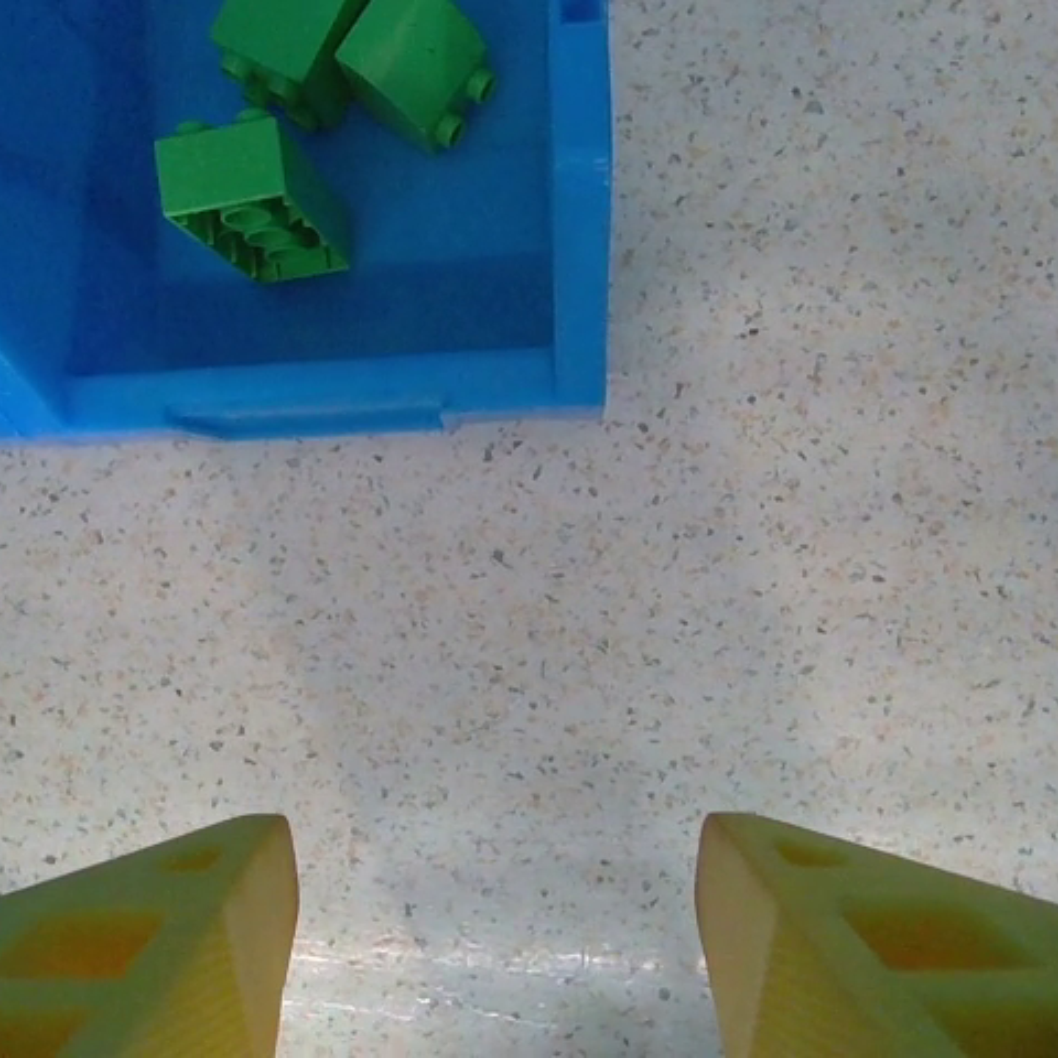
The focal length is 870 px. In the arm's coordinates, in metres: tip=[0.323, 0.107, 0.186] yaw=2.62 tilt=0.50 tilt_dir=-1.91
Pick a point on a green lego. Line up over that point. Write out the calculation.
Green lego: at (241, 188)
Going straight down, the gripper lands at: (549, 667)
Gap right in the image ~ -0.068 m
Gap up in the image ~ 0.121 m
Image right, in the arm's axes = (cos(yaw), sin(yaw)) = (cos(2.62), sin(2.62)) = (-0.867, 0.498)
Image up, in the arm's axes = (-sin(yaw), cos(yaw)) = (-0.498, -0.867)
Move = gap right * image right + gap up * image up = -0.068 * (-0.867, 0.498) + 0.121 * (-0.498, -0.867) = (-0.001, -0.139) m
New position = tip + move = (0.323, 0.107) + (-0.001, -0.139) = (0.322, -0.032) m
Length of the move = sqrt((-0.001)**2 + (-0.139)**2) = 0.139 m
Lined up to begin with (within 0.02 m)? 0.139 >= 0.02, so no
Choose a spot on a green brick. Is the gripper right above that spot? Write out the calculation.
Green brick: at (274, 42)
Going straight down, the gripper lands at: (549, 667)
Gap right in the image ~ -0.072 m
Gap up in the image ~ 0.177 m
Image right, in the arm's axes = (cos(yaw), sin(yaw)) = (cos(2.62), sin(2.62)) = (-0.867, 0.498)
Image up, in the arm's axes = (-sin(yaw), cos(yaw)) = (-0.498, -0.867)
Move = gap right * image right + gap up * image up = -0.072 * (-0.867, 0.498) + 0.177 * (-0.498, -0.867) = (-0.026, -0.189) m
New position = tip + move = (0.323, 0.107) + (-0.026, -0.189) = (0.297, -0.082) m
Length of the move = sqrt((-0.026)**2 + (-0.189)**2) = 0.191 m
Lined up (within 0.02 m)? 0.191 >= 0.02, so no
